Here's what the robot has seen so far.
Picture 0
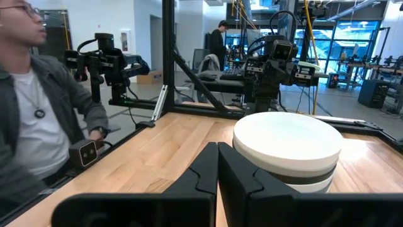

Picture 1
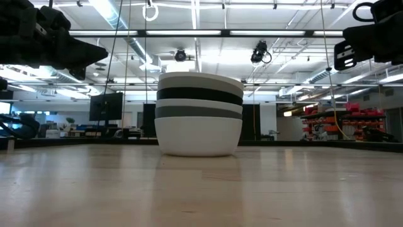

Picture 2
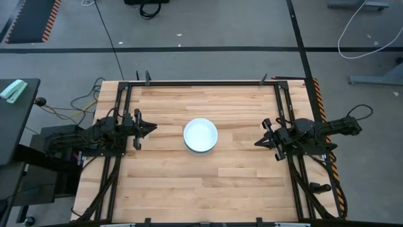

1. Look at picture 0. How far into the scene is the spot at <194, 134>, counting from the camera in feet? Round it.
2
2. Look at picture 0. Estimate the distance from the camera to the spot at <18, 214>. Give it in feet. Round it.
1
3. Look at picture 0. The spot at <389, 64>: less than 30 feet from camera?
yes
